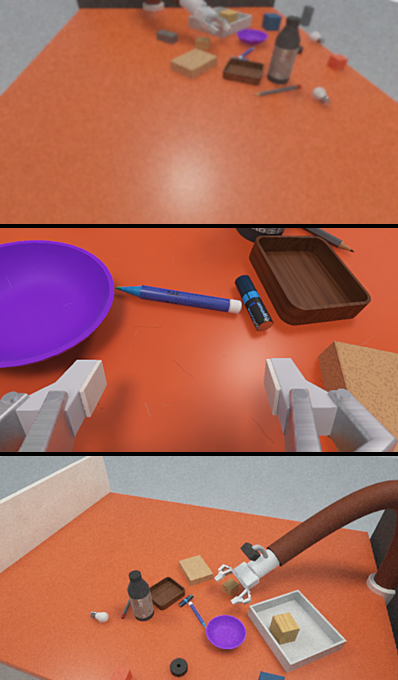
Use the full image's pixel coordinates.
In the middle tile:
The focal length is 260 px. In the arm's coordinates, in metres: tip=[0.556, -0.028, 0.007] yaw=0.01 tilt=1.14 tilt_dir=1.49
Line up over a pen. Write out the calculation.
Pen: pixel (183, 298)
Going straight down, the gripper lands at: (174, 409)
Gap right in the image: about 0.000 m
Gap up in the image: about 0.081 m
Image right, in the arm's axes = (cos(yaw), sin(yaw)) = (cos(0.01), sin(0.01)) = (1.000, 0.010)
Image up, in the arm's axes = (-sin(yaw), cos(yaw)) = (-0.010, 1.000)
Move = gap right * image right + gap up * image up = 0.000 * (1.000, 0.010) + 0.081 * (-0.010, 1.000) = (-0.001, 0.081) m
Target = tip + move = (0.556, -0.028) + (-0.001, 0.081) = (0.555, 0.053) m
Length of the move = sqrt((-0.001)^2 + 0.081^2) = 0.081 m
Lined up to begin with (within 0.02 m)? 0.081 >= 0.02, so no
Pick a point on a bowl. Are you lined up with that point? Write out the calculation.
Bowl: pixel (46, 300)
Going straight down, the gripper lands at: (174, 409)
Gap right in the image: about -0.093 m
Gap up in the image: about 0.068 m
Image right, in the arm's axes = (cos(yaw), sin(yaw)) = (cos(0.01), sin(0.01)) = (1.000, 0.010)
Image up, in the arm's axes = (-sin(yaw), cos(yaw)) = (-0.010, 1.000)
Move = gap right * image right + gap up * image up = -0.093 * (1.000, 0.010) + 0.068 * (-0.010, 1.000) = (-0.094, 0.067) m
Target = tip + move = (0.556, -0.028) + (-0.094, 0.067) = (0.462, 0.039) m
Length of the move = sqrt((-0.094)^2 + 0.067^2) = 0.115 m
Lined up (within 0.02 m)? 0.115 >= 0.02, so no
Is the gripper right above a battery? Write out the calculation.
Battery: pixel (253, 303)
Going straight down, the gripper lands at: (174, 409)
Gap right in the image: about 0.055 m
Gap up in the image: about 0.082 m
Image right, in the arm's axes = (cos(yaw), sin(yaw)) = (cos(0.01), sin(0.01)) = (1.000, 0.010)
Image up, in the arm's axes = (-sin(yaw), cos(yaw)) = (-0.010, 1.000)
Move = gap right * image right + gap up * image up = 0.055 * (1.000, 0.010) + 0.082 * (-0.010, 1.000) = (0.054, 0.083) m
Target = tip + move = (0.556, -0.028) + (0.054, 0.083) = (0.610, 0.055) m
Length of the move = sqrt(0.054^2 + 0.083^2) = 0.099 m
Lined up (within 0.02 m)? 0.099 >= 0.02, so no
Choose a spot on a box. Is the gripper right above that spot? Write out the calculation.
Box: pixel (385, 394)
Going straight down, the gripper lands at: (174, 409)
Gap right in the image: about 0.129 m
Gap up in the image: about 0.010 m
Image right, in the arm's axes = (cos(yaw), sin(yaw)) = (cos(0.01), sin(0.01)) = (1.000, 0.010)
Image up, in the arm's axes = (-sin(yaw), cos(yaw)) = (-0.010, 1.000)
Move = gap right * image right + gap up * image up = 0.129 * (1.000, 0.010) + 0.010 * (-0.010, 1.000) = (0.129, 0.011) m
Target = tip + move = (0.556, -0.028) + (0.129, 0.011) = (0.685, -0.017) m
Length of the move = sqrt(0.129^2 + 0.011^2) = 0.129 m
Lined up (within 0.02 m)? 0.129 >= 0.02, so no
